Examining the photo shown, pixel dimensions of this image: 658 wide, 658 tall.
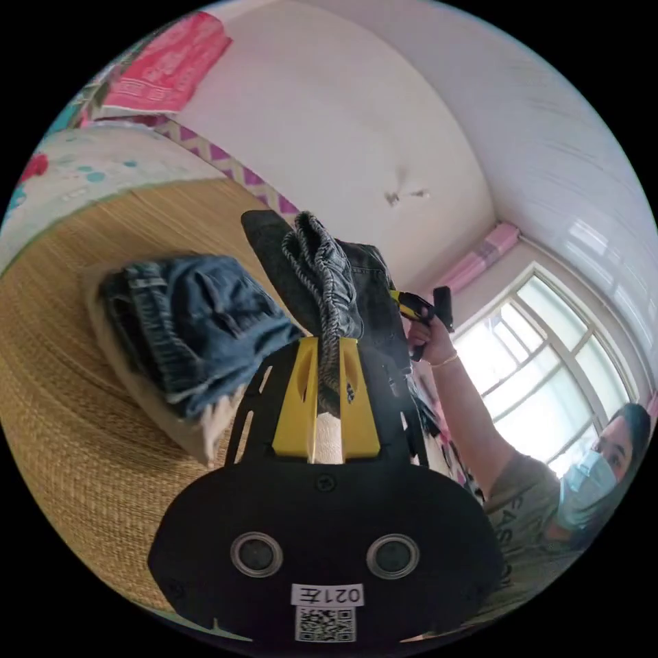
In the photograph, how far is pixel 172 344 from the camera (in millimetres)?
215

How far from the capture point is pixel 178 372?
0.22 metres
